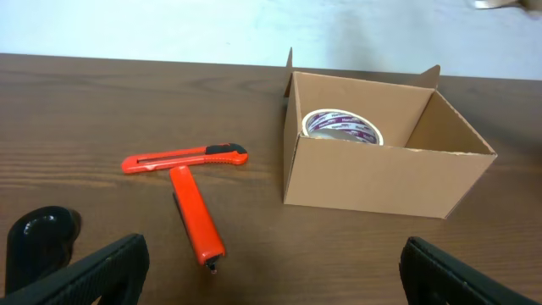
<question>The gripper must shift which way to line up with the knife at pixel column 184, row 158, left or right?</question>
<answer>left</answer>
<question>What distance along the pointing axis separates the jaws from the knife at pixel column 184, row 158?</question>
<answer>23.0 cm</answer>
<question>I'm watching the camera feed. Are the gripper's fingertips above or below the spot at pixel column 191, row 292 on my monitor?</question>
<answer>above</answer>
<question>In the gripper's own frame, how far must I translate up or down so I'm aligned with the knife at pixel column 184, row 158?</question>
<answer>down: 8.4 cm</answer>
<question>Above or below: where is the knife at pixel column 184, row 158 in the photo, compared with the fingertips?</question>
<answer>above</answer>
